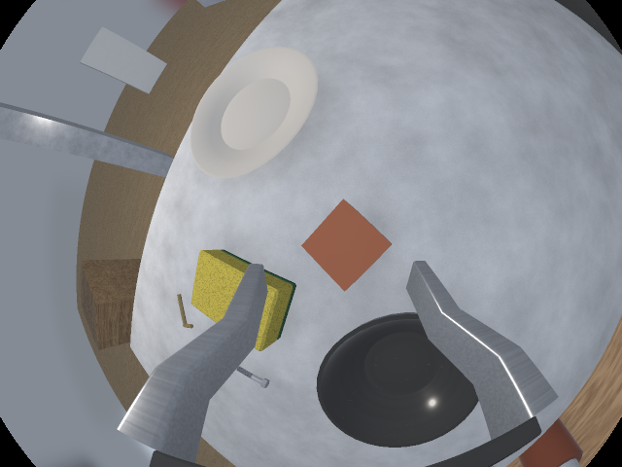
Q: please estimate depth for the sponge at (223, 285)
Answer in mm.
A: around 171 mm
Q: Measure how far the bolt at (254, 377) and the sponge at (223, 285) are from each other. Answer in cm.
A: around 10.4 cm
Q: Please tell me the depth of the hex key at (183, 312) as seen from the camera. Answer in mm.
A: around 234 mm
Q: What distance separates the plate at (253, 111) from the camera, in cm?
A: around 20.5 cm
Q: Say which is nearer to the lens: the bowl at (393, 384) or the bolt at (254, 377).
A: the bowl
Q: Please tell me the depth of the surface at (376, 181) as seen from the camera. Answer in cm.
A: around 16.3 cm
